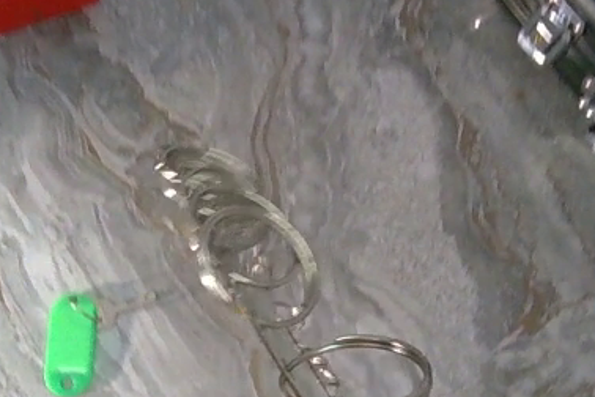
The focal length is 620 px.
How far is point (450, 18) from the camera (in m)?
0.364
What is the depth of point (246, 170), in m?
0.327
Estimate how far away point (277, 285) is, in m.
0.314
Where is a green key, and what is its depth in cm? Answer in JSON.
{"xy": [71, 331], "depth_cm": 29.4}
